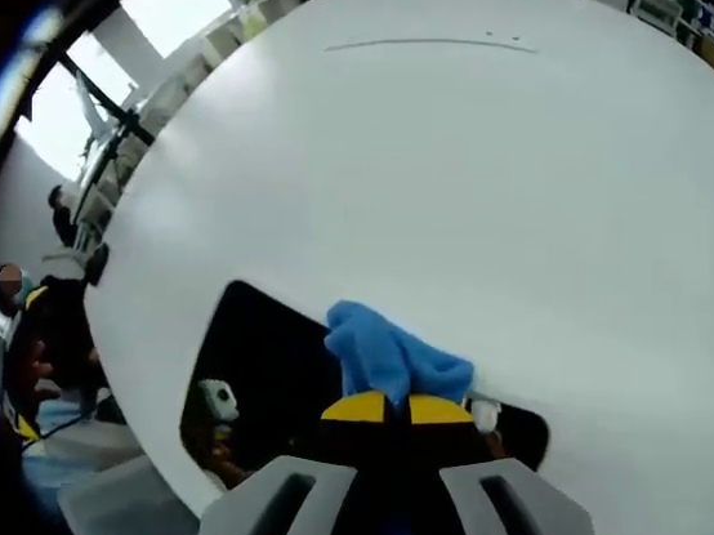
depth reading for the blue cleaning cloth at (x=389, y=355): 4.4 in
distance from camera to the surface at (x=498, y=76): 7.5 in
closer to camera (the surface at (x=188, y=110) vs the surface at (x=172, y=271)): the surface at (x=172, y=271)
viewer distance to the surface at (x=425, y=169): 6.8 in
the surface at (x=449, y=304) depth: 5.4 in
the surface at (x=376, y=226) camera depth: 6.7 in
the surface at (x=585, y=237) camera distance: 4.8 in
direct distance the surface at (x=449, y=304)–the surface at (x=376, y=226): 2.6 in
